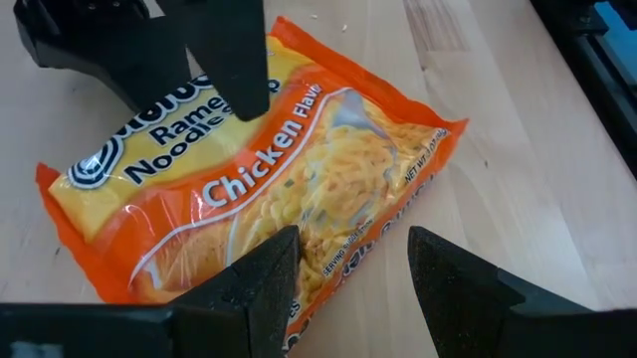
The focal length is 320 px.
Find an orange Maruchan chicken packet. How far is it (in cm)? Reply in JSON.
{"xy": [200, 179], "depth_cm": 12.3}
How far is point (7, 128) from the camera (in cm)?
16.3
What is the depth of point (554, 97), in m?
0.179
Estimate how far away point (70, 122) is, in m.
0.165
